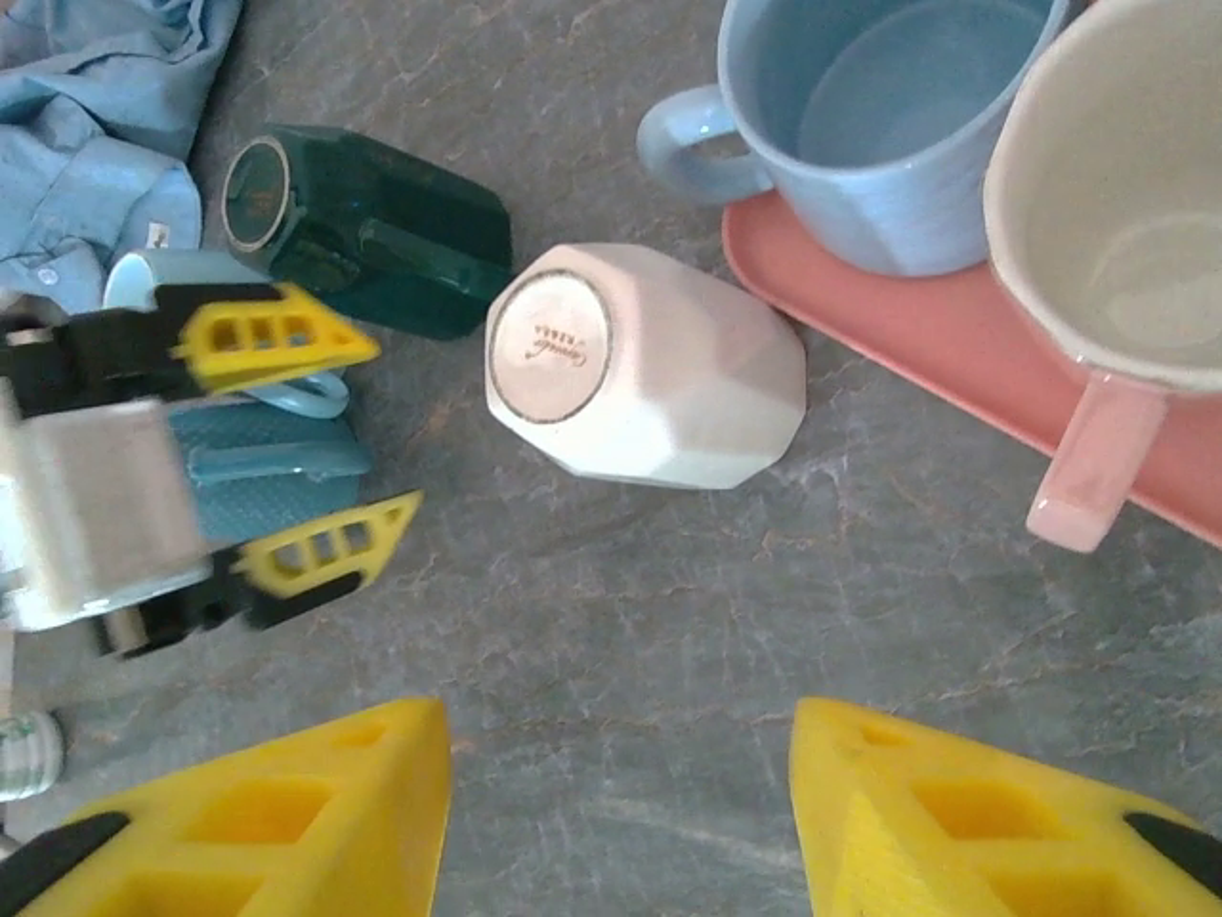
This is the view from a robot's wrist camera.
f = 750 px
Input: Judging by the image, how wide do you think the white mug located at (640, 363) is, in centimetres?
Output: Around 7.1 centimetres
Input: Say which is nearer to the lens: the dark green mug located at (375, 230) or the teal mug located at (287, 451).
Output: The dark green mug
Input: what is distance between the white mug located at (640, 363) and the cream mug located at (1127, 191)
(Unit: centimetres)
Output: Around 14.7 centimetres
